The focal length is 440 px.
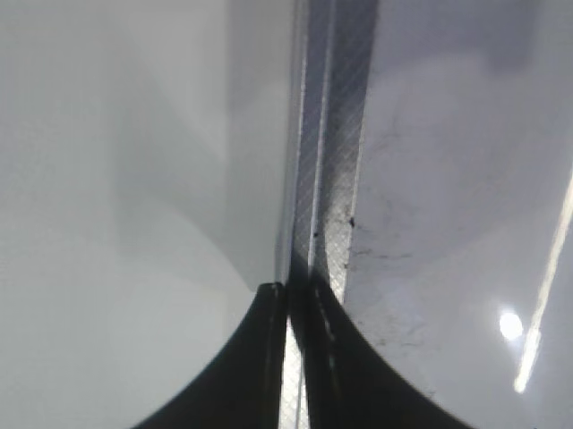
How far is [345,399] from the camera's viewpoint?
0.07 meters

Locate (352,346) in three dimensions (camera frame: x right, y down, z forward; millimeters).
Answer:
(13, 28, 85)

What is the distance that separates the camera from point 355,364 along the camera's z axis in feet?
0.26

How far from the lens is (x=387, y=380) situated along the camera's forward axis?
0.07 metres

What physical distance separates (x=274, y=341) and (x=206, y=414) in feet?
0.09

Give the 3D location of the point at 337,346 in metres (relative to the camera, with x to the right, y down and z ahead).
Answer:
(0.010, 0.028, 0.085)

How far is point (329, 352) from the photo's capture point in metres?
0.08

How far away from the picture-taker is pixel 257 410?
6.6cm

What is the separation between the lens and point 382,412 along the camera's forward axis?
6.4 centimetres

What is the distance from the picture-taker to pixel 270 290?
0.11 metres

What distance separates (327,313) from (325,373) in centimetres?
2.0

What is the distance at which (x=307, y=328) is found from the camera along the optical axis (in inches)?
3.99

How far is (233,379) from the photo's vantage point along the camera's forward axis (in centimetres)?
7.4

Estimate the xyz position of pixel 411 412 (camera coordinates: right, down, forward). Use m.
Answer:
(0.018, 0.031, 0.064)
